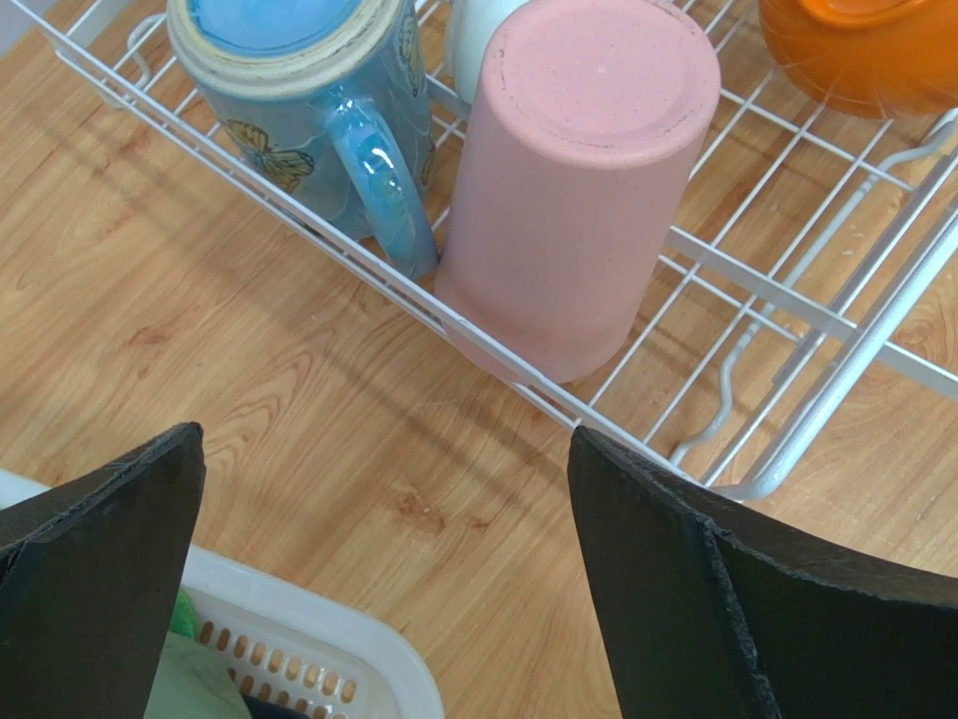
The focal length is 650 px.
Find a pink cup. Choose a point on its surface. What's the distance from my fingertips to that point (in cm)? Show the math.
Where the fingertips would meet: at (384, 448), depth ≈ 14.9 cm
Pink cup: at (573, 165), depth ≈ 16.2 cm
Forward = object depth - fingertip depth = 16.2 - 14.9 = 1.3 cm
Right of the fingertips ≈ 4.7 cm
Down from the fingertips ≈ -6.9 cm
Total distance = √(forward² + right² + down²) = √(1.3² + 4.7² + (-6.9)²) = 8.4 cm
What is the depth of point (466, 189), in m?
0.20
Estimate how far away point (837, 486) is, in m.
0.29
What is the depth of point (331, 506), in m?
0.33
